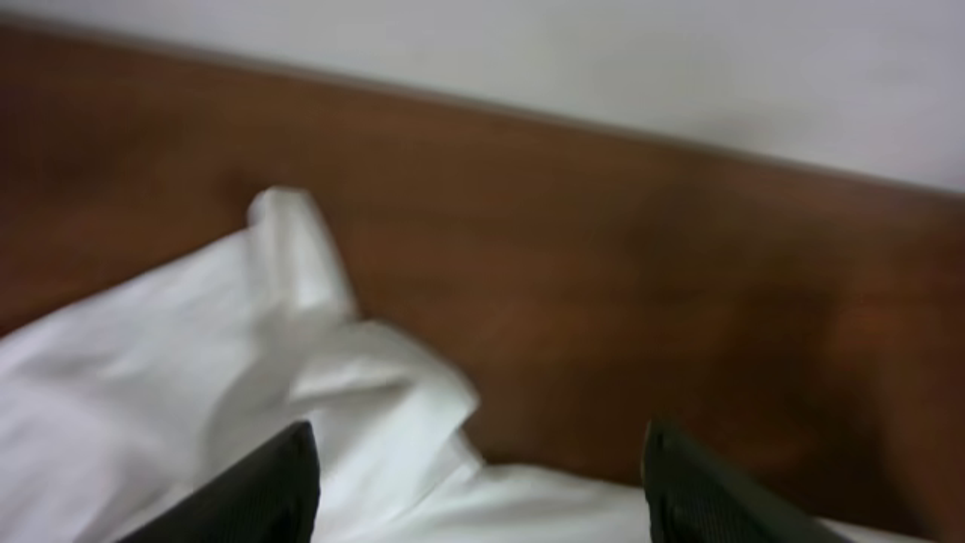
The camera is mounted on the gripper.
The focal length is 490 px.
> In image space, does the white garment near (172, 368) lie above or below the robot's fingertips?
Above.
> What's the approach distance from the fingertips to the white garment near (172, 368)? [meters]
0.089 m.
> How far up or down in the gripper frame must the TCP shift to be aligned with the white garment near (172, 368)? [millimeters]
50 mm down.
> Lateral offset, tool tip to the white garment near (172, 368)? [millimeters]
126 mm left.
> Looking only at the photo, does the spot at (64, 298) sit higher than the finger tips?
Yes.
